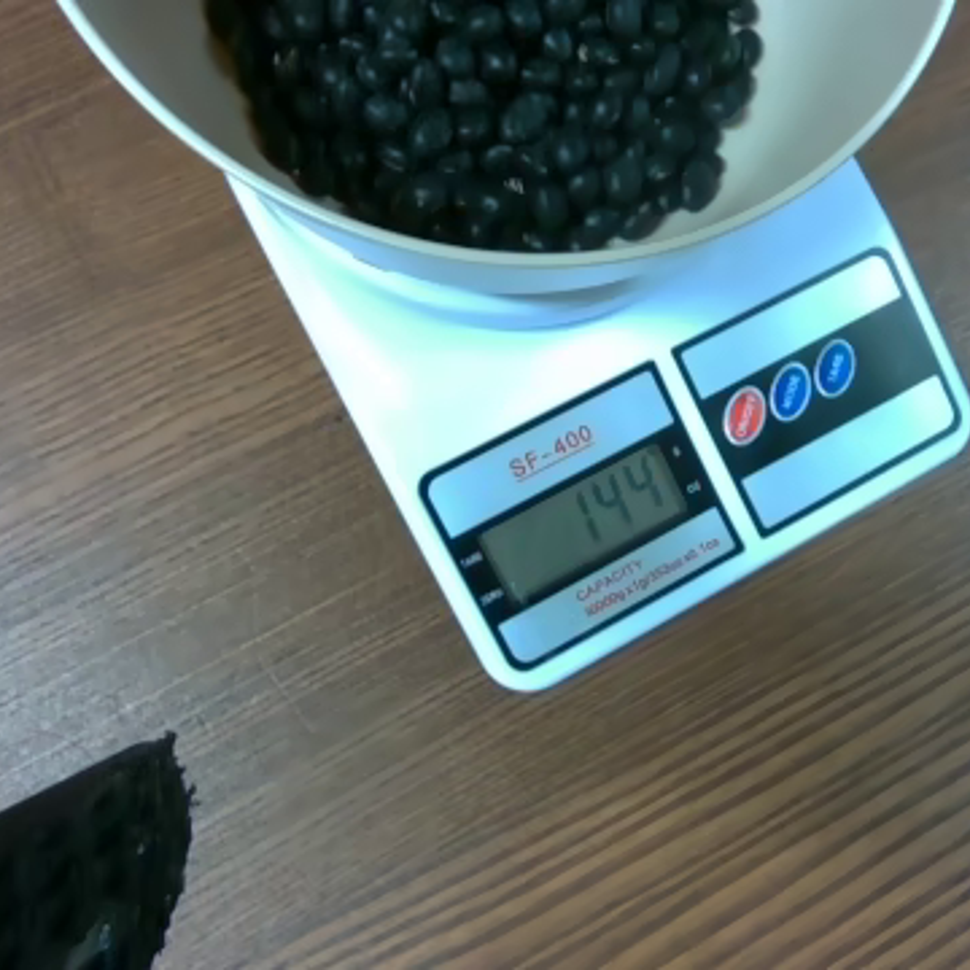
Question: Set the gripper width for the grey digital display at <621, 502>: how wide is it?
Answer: 0.019 m.

